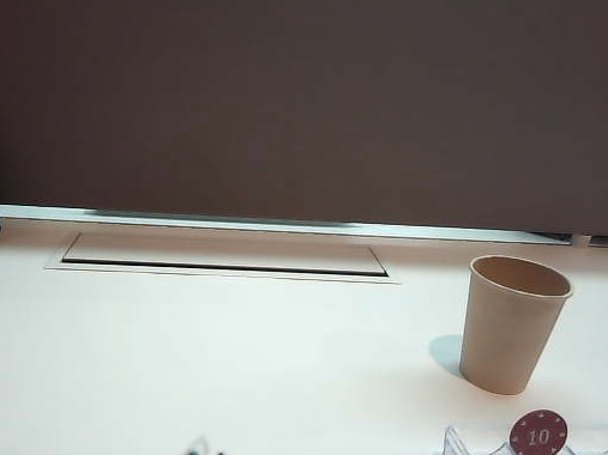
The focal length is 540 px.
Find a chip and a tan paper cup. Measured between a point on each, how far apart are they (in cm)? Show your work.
Chip: pixel (539, 432), depth ≈ 35.2 cm
Tan paper cup: pixel (517, 295), depth ≈ 39.1 cm
Gap across the image ≈ 8.6 cm
Depth gap = 39.1 − 35.2 = 3.9 cm
Total distance = √(gap across the image² + depth gap²) = √(8.6² + 3.9²) = 9.4 cm
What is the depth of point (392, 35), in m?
0.63
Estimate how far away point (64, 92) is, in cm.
64.0
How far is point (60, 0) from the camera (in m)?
0.60
